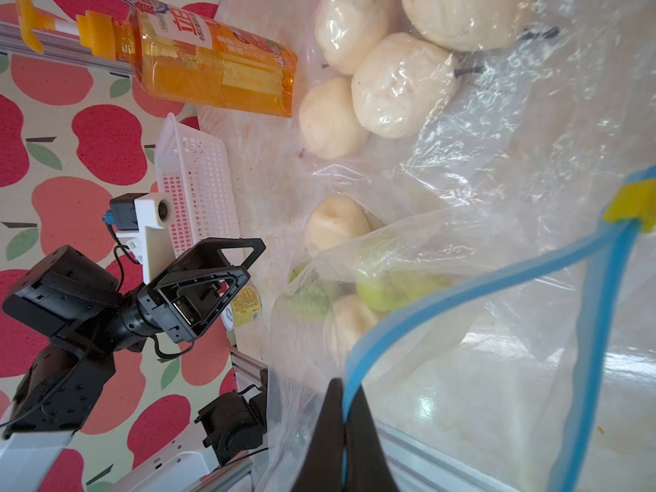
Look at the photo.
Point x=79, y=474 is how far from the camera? roughly 60.6 cm
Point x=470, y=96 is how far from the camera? roughly 21.4 cm
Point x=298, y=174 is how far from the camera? roughly 42.3 cm
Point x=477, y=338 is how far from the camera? roughly 24.0 cm
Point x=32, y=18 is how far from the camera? roughly 24.2 cm
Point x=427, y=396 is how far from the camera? roughly 29.7 cm
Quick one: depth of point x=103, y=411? roughly 63.5 cm
